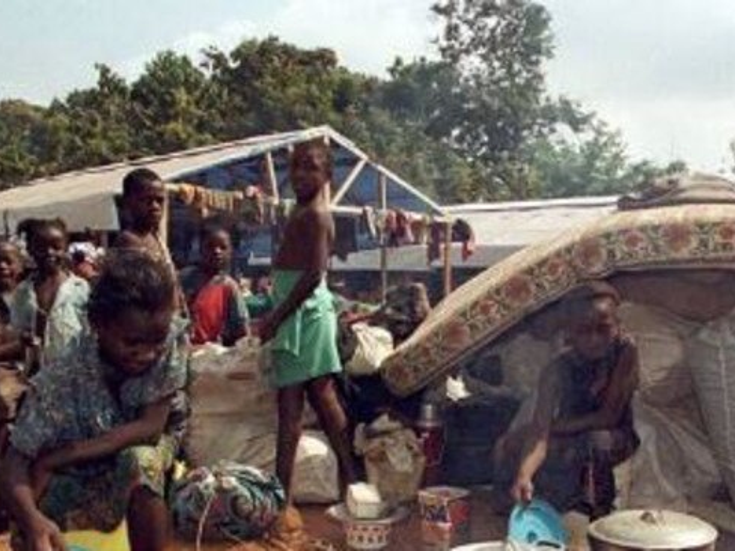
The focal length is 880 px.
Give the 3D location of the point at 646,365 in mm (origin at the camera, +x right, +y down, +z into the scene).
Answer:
(1391, 446, 4367)

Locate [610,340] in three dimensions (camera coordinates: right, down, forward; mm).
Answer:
(1075, 289, 3877)

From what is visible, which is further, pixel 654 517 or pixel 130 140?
pixel 130 140

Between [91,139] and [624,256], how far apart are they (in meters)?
22.1

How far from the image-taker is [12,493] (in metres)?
2.16

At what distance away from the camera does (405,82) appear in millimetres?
30666

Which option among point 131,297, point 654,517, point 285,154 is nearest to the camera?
point 131,297

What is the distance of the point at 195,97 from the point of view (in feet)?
87.1

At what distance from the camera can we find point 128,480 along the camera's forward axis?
237cm

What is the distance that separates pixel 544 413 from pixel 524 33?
30.9m

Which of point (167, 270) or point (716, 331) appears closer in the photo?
point (167, 270)

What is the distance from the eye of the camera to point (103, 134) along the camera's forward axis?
79.1 feet

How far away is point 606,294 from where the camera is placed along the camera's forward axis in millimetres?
3897

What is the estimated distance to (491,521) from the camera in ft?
14.1

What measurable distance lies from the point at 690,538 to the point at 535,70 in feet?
104

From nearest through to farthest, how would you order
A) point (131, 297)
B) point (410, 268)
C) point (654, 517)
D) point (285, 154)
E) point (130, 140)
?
point (131, 297) < point (654, 517) < point (285, 154) < point (410, 268) < point (130, 140)

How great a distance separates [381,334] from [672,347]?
5.48ft

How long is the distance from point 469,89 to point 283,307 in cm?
2870

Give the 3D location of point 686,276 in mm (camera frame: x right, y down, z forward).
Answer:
(1536, 4, 4223)

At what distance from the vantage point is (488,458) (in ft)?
15.9

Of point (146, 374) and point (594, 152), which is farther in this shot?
point (594, 152)

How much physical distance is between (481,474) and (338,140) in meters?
6.01

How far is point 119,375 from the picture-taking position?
2.36 metres
